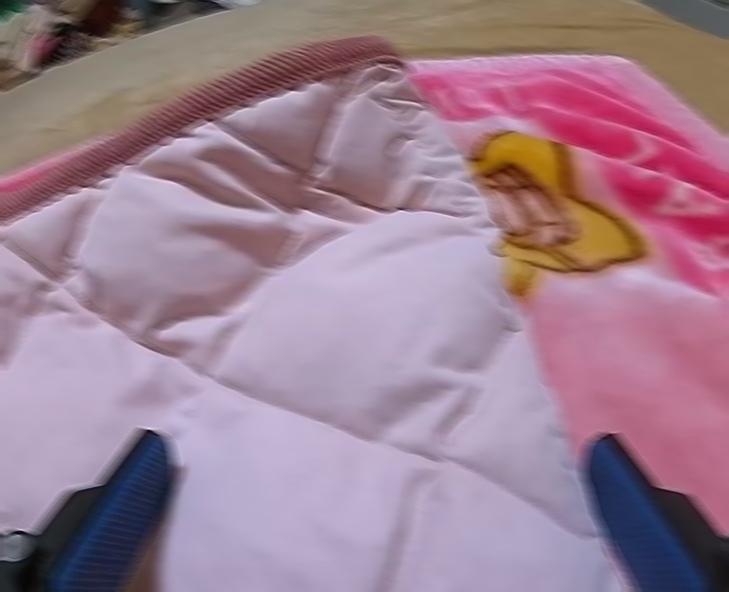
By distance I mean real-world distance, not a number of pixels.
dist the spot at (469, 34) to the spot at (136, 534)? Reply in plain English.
The distance separating the spot at (469, 34) and the spot at (136, 534) is roughly 74.7cm.
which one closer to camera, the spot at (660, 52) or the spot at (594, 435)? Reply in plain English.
From the camera's viewpoint, the closer of the spot at (660, 52) and the spot at (594, 435) is the spot at (594, 435).
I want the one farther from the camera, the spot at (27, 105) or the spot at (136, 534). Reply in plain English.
Between the spot at (27, 105) and the spot at (136, 534), the one lying at greater depth is the spot at (27, 105).
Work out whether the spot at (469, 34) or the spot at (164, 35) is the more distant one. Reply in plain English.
Between the spot at (469, 34) and the spot at (164, 35), the one lying at greater depth is the spot at (164, 35).
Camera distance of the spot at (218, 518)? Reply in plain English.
The distance between the camera and the spot at (218, 518) comes out to 10.6cm.
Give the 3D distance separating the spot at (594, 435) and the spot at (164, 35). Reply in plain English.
The spot at (164, 35) lies at a distance from the spot at (594, 435) of about 138.9cm.
